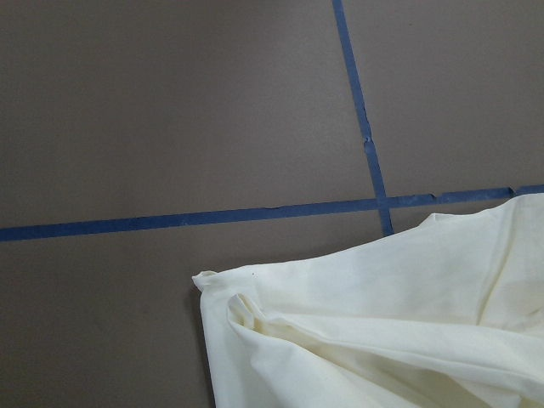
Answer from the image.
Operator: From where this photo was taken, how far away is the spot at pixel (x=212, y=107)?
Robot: Approximately 34.3 centimetres
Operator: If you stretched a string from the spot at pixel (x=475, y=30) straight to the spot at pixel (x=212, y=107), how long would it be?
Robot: Approximately 29.4 centimetres
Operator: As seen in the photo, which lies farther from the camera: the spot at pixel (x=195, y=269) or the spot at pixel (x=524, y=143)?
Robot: The spot at pixel (x=524, y=143)
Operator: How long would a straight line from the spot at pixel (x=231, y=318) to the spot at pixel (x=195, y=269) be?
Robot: Approximately 4.6 centimetres
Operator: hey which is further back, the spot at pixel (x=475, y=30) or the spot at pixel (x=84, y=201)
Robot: The spot at pixel (x=475, y=30)
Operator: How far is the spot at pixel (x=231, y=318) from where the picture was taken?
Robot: Approximately 28.5 centimetres
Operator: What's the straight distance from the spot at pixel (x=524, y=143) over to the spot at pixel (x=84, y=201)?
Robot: Approximately 39.9 centimetres
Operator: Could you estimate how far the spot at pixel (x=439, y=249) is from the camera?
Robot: Approximately 32.6 centimetres
